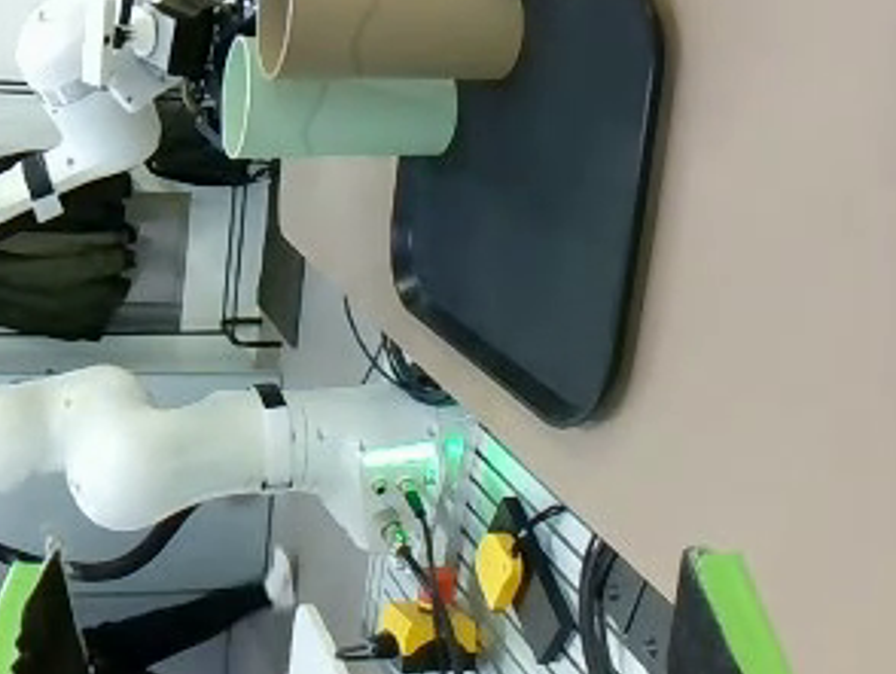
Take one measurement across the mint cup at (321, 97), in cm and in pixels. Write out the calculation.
Actual span ≈ 16.5 cm
Edges: (224, 97), (455, 97)
Span in pixels = 455 − 224 = 231 px
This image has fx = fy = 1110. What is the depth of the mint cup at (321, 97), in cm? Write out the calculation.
Distance = focal length × actual span ÷ span in pixels = 1110 × 16.5 ÷ 231 = 79.3 cm
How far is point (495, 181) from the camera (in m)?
0.73
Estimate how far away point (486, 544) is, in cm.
97.3
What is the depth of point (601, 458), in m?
0.59
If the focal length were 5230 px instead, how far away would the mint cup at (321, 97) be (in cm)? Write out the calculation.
Distance = focal length × actual span ÷ span in pixels = 5230 × 16.5 ÷ 231 = 373.6 cm
